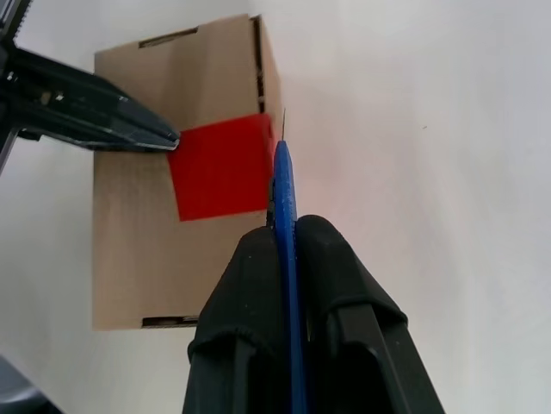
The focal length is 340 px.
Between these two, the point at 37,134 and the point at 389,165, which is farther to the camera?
the point at 389,165

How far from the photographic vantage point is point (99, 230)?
5.58 inches

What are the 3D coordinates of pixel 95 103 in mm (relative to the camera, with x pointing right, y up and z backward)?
(-67, 40, -131)

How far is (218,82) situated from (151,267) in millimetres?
80

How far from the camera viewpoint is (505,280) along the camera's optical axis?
19.0cm

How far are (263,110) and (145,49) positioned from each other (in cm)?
6.3

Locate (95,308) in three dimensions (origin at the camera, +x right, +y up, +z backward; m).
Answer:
(-0.070, -0.041, -0.136)

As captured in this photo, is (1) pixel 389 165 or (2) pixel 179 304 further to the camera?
(1) pixel 389 165

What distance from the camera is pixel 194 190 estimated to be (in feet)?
0.448

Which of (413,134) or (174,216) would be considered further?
(413,134)

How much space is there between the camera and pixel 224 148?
0.136 meters

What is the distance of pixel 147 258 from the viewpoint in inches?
5.36

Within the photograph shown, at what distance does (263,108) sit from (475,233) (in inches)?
5.73

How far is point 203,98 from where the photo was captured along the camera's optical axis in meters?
0.140

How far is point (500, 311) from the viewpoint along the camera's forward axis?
0.190 meters

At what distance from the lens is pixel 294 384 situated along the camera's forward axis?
0.199ft

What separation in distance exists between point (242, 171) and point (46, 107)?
78mm

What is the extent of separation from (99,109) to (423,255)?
0.179m

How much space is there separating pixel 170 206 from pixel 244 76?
2.38 inches

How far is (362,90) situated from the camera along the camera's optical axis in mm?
216

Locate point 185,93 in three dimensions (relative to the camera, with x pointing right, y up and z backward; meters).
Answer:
(-0.035, 0.047, -0.142)
